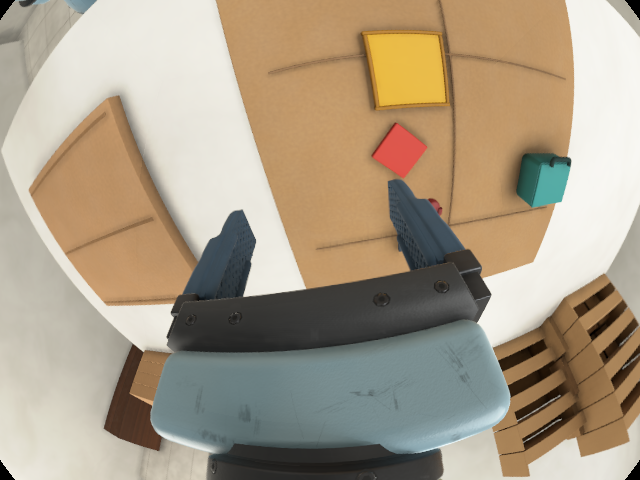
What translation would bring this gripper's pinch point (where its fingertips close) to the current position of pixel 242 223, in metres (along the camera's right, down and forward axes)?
(-0.048, 0.008, -0.008)

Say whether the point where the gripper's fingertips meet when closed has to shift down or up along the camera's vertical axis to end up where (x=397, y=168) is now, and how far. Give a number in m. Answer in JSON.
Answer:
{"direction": "up", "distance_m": 0.074}

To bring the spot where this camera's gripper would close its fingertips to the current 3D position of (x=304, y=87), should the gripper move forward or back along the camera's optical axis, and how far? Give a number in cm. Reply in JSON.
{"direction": "forward", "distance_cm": 7.5}

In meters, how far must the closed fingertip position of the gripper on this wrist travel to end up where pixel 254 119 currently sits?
0.176

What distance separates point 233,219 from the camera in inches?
5.49

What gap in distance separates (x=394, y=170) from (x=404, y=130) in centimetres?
5.5

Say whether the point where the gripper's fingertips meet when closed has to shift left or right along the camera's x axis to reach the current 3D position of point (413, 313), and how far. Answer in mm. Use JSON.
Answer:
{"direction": "right", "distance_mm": 26}

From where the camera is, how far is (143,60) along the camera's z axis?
18.0 centimetres

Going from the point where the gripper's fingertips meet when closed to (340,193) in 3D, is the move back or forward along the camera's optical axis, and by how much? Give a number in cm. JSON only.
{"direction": "forward", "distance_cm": 16.0}

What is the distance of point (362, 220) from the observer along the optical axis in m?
0.339

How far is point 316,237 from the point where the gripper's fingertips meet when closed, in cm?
20.4

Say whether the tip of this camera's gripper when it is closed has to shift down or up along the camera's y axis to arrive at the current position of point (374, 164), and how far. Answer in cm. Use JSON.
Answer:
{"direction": "up", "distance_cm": 8.0}

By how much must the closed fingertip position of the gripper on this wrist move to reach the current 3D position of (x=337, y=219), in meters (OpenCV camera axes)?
(0.027, -0.011, 0.185)

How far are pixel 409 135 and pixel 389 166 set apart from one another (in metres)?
0.048

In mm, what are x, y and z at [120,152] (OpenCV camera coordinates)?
(-282, -124, 229)

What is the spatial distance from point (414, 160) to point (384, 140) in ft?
0.162

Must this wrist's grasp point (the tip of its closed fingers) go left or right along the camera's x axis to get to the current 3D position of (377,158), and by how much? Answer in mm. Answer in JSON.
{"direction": "right", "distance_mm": 74}

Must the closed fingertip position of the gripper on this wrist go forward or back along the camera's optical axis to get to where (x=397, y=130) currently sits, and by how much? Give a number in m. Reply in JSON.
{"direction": "forward", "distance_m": 0.099}

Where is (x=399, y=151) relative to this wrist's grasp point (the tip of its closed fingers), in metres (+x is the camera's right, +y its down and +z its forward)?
(0.102, -0.093, 0.115)

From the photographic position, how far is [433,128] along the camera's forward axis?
25.4cm
